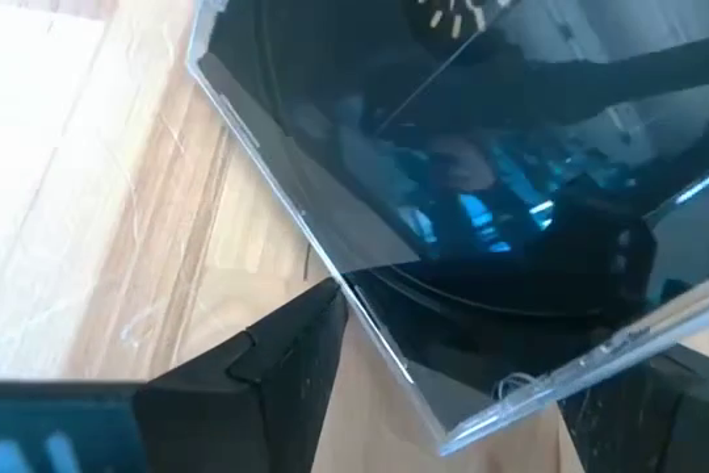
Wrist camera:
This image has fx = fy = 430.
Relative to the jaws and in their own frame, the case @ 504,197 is 11 millimetres right, 33 millimetres up and 13 millimetres back.
